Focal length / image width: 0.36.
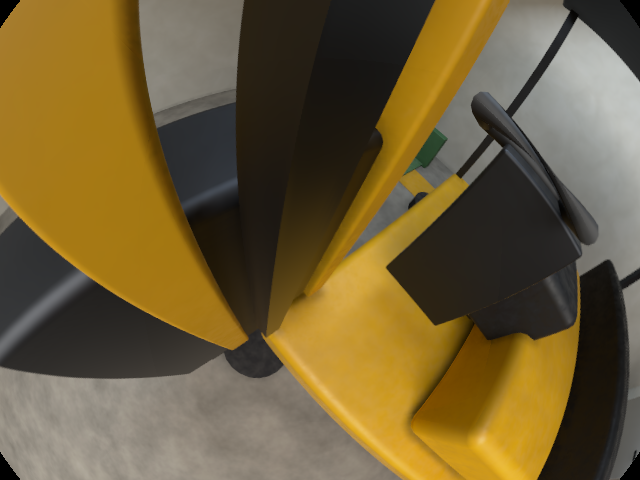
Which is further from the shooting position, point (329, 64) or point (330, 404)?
point (330, 404)

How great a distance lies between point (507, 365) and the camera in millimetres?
508

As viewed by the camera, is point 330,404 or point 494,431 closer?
point 494,431

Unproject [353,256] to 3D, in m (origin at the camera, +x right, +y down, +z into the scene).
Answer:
(0.149, 0.074, 1.023)

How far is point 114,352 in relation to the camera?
0.686 feet

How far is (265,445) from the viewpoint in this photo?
2.986ft

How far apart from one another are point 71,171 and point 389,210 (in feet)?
6.854

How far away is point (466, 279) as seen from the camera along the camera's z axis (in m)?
0.551

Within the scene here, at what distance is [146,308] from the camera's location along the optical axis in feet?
0.509

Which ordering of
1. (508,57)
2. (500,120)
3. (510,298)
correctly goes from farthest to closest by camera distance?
(508,57) → (510,298) → (500,120)

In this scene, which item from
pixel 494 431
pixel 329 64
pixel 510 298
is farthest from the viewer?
pixel 510 298

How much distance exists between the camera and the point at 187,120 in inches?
8.77

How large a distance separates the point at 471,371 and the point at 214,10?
3561mm

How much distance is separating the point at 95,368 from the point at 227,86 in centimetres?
333.7

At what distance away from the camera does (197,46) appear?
1714 mm

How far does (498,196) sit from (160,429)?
1804mm

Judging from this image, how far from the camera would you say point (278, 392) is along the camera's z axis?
1099mm

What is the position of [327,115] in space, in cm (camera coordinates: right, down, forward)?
(0.3, -5.4, 9.0)

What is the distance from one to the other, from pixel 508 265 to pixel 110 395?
1.985 meters

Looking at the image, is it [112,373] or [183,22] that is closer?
[112,373]

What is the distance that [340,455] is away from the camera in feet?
3.118

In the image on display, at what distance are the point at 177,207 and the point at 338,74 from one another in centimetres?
10.7

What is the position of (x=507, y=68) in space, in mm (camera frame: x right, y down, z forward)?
(2041, -1867, 1413)
